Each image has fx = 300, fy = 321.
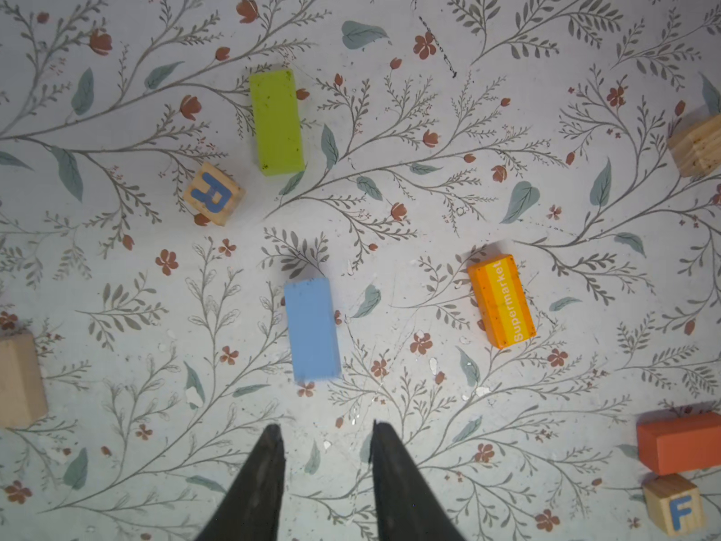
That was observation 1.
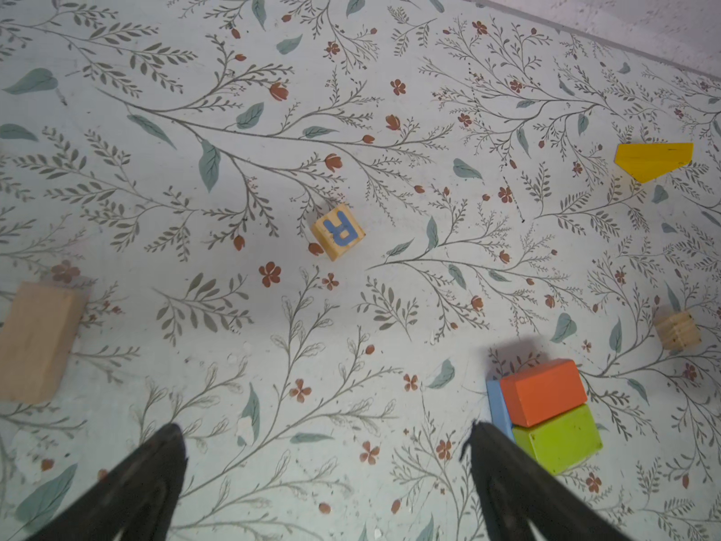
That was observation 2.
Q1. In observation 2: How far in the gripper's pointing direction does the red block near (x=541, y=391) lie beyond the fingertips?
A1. 4 inches

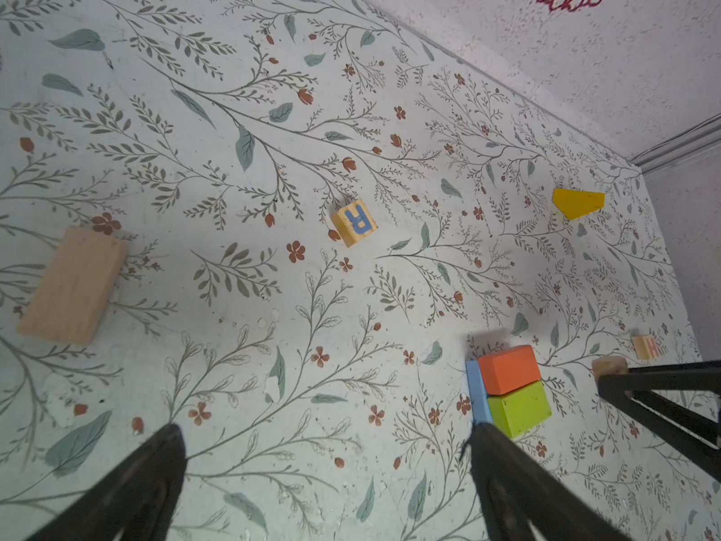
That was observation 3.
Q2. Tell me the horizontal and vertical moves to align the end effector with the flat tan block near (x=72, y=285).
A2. Left: 6 inches and up: 0 inches

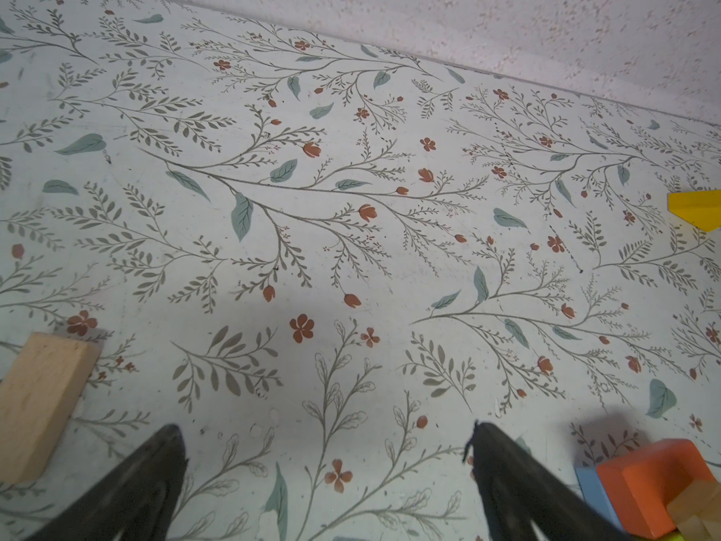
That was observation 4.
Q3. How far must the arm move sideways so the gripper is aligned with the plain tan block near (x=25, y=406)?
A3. Left: 6 inches

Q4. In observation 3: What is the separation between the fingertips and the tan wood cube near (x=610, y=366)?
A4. 10 inches

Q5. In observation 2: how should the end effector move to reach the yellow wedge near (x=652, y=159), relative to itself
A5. Right: 14 inches, up: 2 inches and forward: 11 inches

